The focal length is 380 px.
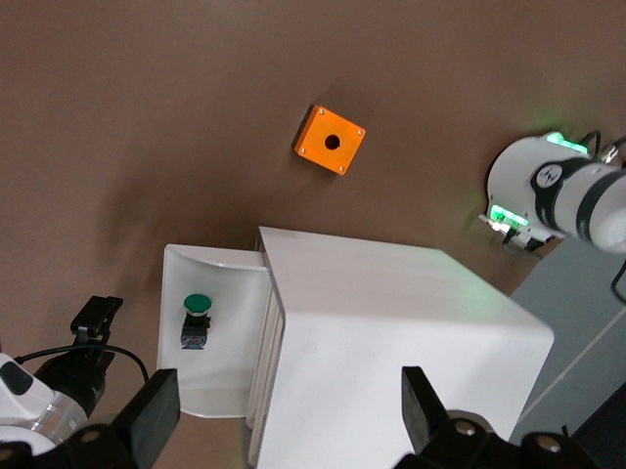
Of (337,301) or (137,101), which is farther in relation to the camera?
(137,101)

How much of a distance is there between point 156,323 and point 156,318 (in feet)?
0.041

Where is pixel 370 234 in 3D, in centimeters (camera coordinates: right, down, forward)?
(9.9, -0.4, 68.6)

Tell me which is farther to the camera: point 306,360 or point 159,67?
point 159,67

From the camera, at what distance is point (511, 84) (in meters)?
0.629

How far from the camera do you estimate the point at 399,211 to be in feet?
2.232

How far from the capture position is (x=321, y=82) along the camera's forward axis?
0.562 m

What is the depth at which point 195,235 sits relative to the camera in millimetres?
614

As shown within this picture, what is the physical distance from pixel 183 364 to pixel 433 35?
659 millimetres

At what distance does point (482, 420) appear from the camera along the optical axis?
1.543 feet

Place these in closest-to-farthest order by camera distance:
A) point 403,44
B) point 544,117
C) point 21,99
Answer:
point 21,99, point 403,44, point 544,117

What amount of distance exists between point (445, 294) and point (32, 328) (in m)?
0.653

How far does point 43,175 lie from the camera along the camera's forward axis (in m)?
0.529

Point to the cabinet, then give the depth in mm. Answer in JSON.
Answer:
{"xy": [391, 332], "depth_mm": 406}

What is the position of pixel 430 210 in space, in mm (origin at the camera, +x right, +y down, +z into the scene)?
(212, -47, 694)

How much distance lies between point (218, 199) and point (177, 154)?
0.297ft

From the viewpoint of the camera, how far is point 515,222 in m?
0.691

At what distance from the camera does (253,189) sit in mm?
604

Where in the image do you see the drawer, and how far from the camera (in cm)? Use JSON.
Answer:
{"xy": [226, 386], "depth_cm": 66.3}
